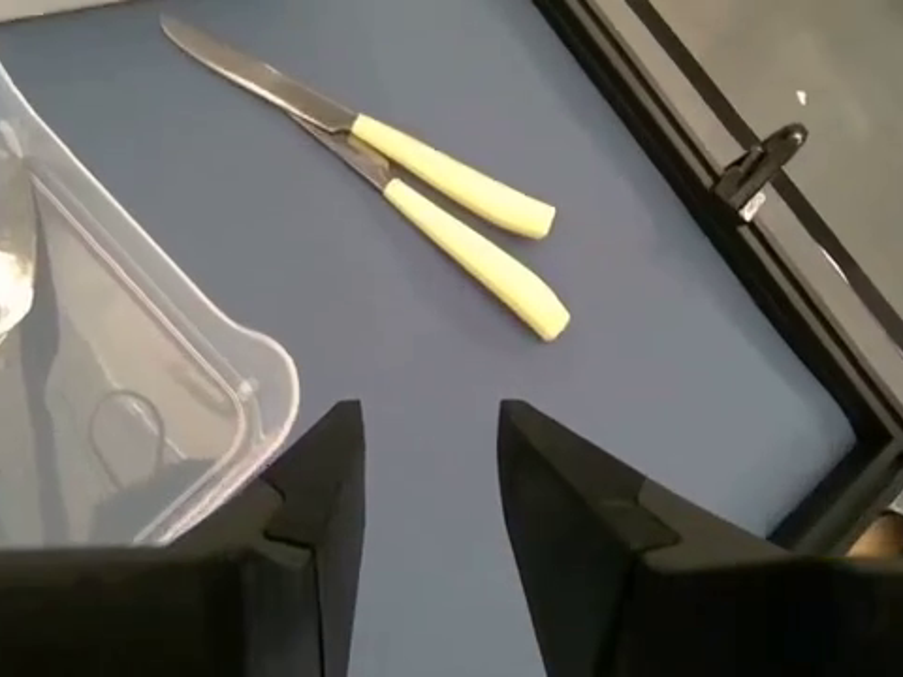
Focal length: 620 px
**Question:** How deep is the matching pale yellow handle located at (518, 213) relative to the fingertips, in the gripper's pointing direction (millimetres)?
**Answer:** 211 millimetres in the pointing direction.

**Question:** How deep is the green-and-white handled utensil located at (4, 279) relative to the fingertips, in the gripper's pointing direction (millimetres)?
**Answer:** 146 millimetres in the pointing direction.

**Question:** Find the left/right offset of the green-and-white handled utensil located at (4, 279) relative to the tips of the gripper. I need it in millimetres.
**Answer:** Best guess: 162 millimetres to the left.

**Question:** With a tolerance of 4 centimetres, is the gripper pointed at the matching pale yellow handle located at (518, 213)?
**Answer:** no

